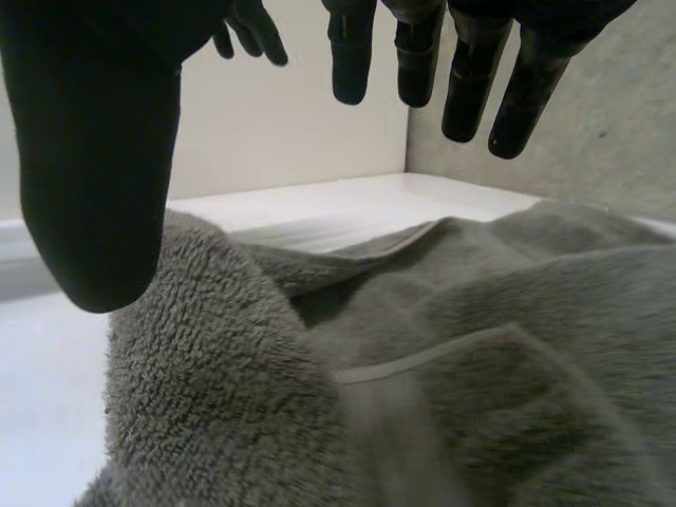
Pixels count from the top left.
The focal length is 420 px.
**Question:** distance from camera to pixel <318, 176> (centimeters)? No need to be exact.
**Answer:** Somewhere near 73 centimeters.

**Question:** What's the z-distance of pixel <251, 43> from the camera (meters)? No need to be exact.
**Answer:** Around 0.32 meters.

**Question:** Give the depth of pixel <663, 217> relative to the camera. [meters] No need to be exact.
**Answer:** Estimated at 0.52 meters.

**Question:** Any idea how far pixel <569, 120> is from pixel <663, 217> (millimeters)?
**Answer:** Close to 178 millimeters.

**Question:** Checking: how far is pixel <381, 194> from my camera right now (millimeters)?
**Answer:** Close to 624 millimeters.

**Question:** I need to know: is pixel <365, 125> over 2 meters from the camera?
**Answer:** No

